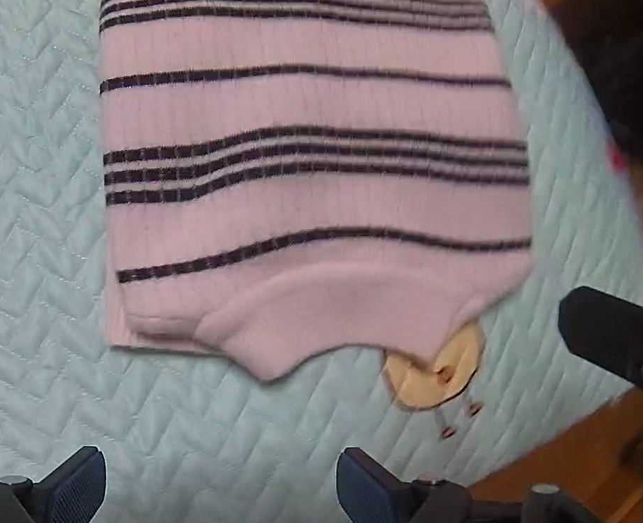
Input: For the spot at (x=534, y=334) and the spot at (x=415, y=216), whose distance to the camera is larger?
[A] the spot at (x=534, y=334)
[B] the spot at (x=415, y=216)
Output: [A]
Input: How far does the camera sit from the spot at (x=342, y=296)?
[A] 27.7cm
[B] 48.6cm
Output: [A]
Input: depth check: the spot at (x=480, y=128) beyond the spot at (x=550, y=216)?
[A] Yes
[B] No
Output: [B]
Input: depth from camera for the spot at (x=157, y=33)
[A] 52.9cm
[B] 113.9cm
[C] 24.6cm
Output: [C]
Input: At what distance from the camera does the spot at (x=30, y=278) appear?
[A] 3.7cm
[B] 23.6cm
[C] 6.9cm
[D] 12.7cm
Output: [B]
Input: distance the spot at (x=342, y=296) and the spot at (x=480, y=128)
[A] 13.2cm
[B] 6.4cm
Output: [A]
